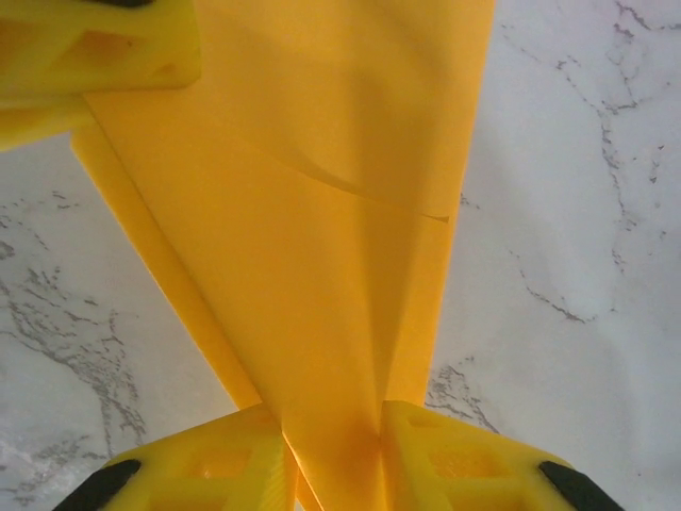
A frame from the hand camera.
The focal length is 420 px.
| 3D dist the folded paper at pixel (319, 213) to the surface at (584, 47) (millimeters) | 96 |
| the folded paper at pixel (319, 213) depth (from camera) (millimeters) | 99 |
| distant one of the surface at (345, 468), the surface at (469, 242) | surface at (469, 242) |
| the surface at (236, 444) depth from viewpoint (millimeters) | 70 |
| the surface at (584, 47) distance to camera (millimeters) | 122 |
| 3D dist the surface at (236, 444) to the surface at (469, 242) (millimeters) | 75 |
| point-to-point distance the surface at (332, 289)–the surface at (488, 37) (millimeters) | 85 |
